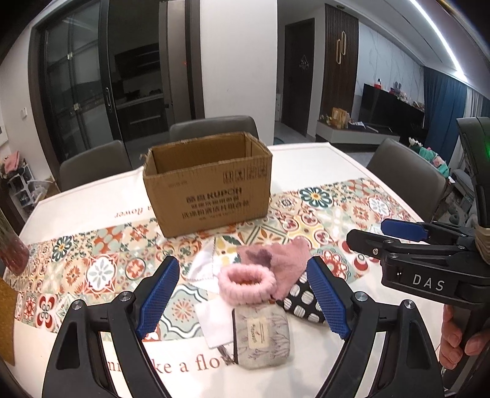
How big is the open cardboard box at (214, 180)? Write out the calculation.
Physical size ~ 22.6 cm
Opposite edges: (147, 195), (271, 168)
Size in pixels = sqrt((271 - 147)**2 + (195 - 168)**2) = 127 px
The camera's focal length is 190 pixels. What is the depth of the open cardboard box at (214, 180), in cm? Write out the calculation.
Depth = focal length * physical size / size in pixels = 190 * 22.6 / 127 = 33.8 cm
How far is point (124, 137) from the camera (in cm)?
275.7
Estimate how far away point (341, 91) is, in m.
2.12
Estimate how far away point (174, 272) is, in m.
0.10
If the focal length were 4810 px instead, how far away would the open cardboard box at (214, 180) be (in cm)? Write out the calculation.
Depth = focal length * physical size / size in pixels = 4810 * 22.6 / 127 = 856.0 cm
